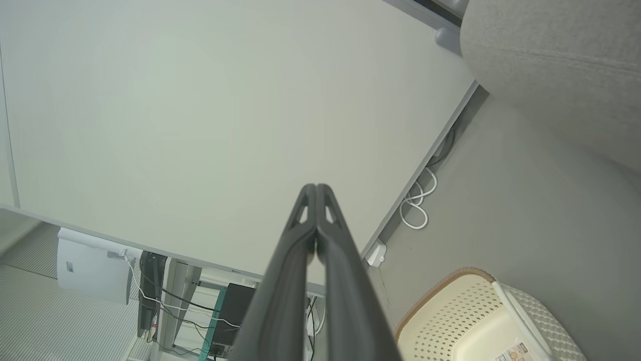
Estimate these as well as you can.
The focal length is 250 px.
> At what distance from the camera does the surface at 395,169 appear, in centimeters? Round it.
Roughly 77 centimeters.
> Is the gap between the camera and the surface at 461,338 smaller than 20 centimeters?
Nope.
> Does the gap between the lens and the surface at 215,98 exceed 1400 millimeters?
Nope.
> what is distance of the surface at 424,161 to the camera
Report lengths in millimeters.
Roughly 762 millimeters.
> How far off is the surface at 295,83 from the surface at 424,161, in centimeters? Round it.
Roughly 45 centimeters.
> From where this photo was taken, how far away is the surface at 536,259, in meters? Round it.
Roughly 0.45 meters.
